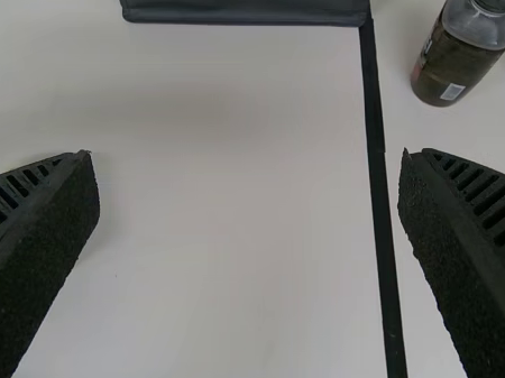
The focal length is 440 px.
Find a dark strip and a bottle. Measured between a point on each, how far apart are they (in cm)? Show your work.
Dark strip: pixel (370, 73), depth ~ 51.6 cm
Bottle: pixel (475, 27), depth ~ 38.3 cm
Gap in the image plane ~ 6.8 cm
Depth gap = 51.6 - 38.3 = 13.3 cm
Straight-line distance = sqrt(gap in the image plane**2 + depth gap**2) = sqrt(6.8**2 + 13.3**2) = 14.9 cm
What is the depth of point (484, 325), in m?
0.07
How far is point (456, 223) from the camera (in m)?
0.08
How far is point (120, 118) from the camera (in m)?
0.48
